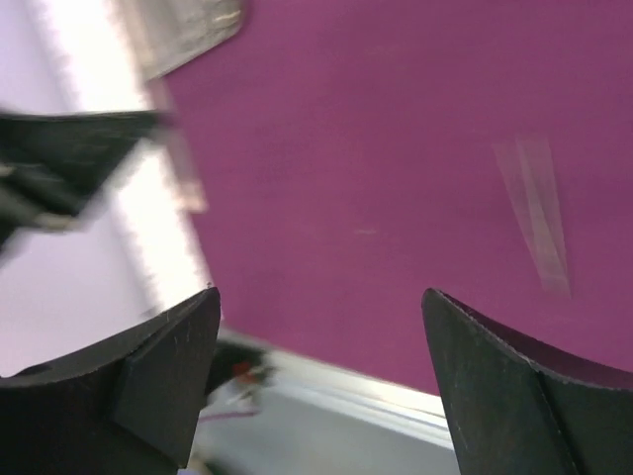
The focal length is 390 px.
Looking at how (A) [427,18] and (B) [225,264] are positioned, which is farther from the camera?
(B) [225,264]

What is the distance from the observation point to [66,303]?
2.461ft

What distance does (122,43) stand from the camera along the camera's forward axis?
1.872 feet

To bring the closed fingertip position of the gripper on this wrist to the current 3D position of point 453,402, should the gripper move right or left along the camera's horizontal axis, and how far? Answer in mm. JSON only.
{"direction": "right", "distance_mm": 39}

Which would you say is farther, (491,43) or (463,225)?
(463,225)

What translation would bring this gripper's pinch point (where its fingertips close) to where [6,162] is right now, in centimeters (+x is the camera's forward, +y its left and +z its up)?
(7.8, 18.6, 6.6)

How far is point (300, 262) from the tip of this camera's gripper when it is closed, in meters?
0.352

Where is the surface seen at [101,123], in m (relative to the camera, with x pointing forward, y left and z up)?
(0.253, 0.146, 0.079)

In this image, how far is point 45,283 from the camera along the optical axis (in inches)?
28.46

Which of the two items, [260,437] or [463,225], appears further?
[260,437]

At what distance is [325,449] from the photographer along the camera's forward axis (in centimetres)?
62.7

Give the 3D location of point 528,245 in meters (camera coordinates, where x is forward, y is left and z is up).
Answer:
(0.317, -0.168, -0.002)

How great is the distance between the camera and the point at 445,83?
1.021 feet

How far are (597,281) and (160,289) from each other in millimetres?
751

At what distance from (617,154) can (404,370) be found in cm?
30.5

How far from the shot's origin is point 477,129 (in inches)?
12.16

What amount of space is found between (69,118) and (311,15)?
233 millimetres

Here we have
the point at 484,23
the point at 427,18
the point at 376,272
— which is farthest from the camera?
the point at 376,272

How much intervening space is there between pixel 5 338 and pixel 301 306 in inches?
22.06

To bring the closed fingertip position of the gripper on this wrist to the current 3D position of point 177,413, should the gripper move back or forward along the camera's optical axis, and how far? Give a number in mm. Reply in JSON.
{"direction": "back", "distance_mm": 47}

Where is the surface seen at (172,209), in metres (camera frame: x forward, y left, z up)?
(0.649, 0.254, 0.058)

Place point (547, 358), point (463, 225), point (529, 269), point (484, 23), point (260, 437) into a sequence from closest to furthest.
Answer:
point (547, 358) → point (484, 23) → point (529, 269) → point (463, 225) → point (260, 437)

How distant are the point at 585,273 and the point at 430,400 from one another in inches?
9.10

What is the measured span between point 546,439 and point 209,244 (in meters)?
0.598

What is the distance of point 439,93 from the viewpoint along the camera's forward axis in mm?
318

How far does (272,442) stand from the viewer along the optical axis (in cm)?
73.9

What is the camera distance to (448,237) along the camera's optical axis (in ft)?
1.178
